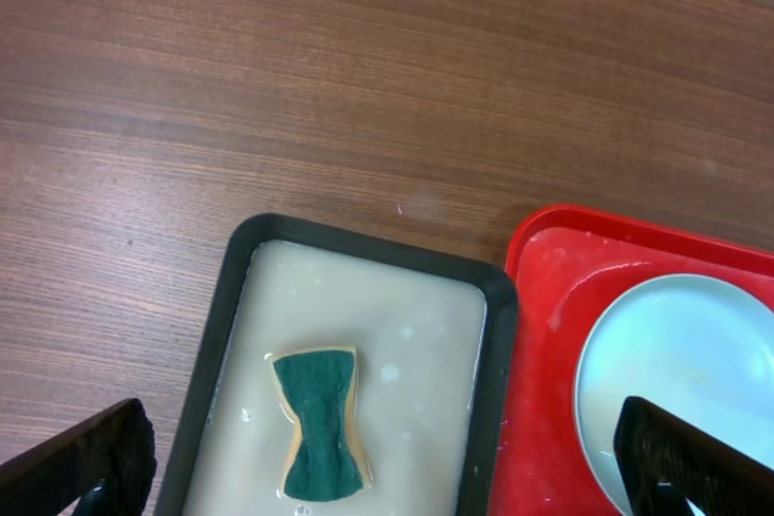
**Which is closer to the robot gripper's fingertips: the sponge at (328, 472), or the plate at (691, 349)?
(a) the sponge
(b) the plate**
a

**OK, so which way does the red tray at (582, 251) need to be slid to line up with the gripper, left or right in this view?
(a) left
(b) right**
a

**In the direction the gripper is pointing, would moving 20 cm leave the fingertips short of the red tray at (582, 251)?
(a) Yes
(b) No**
a

